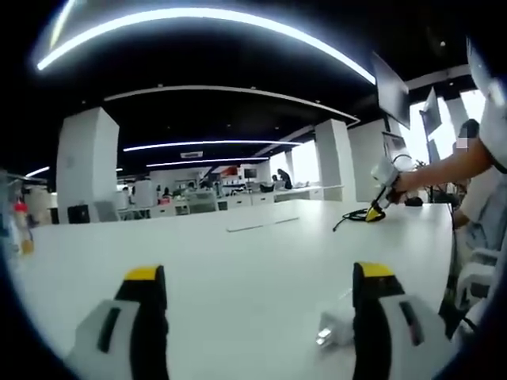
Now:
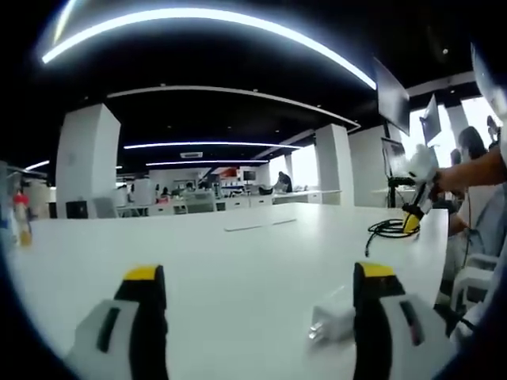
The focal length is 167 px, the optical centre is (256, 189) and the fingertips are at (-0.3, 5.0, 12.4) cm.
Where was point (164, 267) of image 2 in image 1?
[165, 268]
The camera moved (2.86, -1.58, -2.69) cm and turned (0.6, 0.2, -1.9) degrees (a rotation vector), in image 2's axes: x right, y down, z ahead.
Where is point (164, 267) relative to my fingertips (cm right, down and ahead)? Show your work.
Match in image 1: (165, 268)
Lens distortion: too large to triangulate
Depth ≈ 26.3 cm
Right of the camera ≈ -18.0 cm
Down from the camera ≈ 15.4 cm
Offset = (right, down, depth) − fingertips = (-18.0, 15.4, 26.3) − (-0.3, 5.0, 12.4) = (-17.7, 10.4, 13.9) cm
Between the fingers? no
